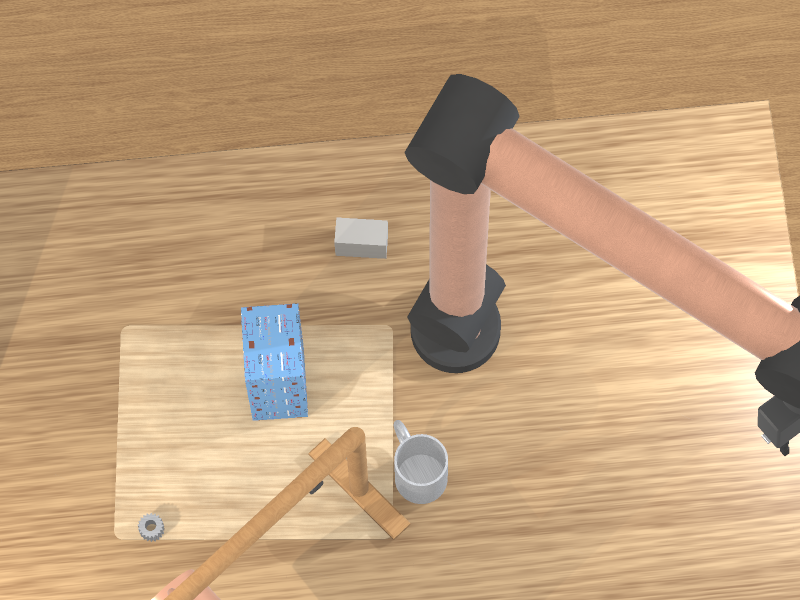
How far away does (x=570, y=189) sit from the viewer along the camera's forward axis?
10.256 ft

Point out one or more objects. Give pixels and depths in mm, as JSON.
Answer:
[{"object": "gear", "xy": [147, 522], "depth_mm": 3686}, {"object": "box", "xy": [274, 361], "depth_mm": 3585}]

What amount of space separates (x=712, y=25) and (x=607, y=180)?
111.4 cm

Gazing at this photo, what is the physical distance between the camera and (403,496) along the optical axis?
370.7 centimetres

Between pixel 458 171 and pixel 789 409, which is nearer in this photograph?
pixel 458 171

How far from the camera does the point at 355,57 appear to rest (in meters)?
4.879

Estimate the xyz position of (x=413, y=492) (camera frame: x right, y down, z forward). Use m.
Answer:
(0.017, 0.246, 3.660)

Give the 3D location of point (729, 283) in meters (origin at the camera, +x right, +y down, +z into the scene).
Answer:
(0.364, -0.018, 3.155)

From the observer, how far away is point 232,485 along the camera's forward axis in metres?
3.716

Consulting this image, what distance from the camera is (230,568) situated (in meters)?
3.682

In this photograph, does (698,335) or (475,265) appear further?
(698,335)

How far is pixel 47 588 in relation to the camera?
12.058ft

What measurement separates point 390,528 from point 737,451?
0.465 m

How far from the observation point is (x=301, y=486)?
3.448 m

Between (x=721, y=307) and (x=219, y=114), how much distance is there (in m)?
1.846

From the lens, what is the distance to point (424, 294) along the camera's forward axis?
143.54 inches

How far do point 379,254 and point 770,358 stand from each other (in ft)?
2.558

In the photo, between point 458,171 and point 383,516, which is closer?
point 458,171
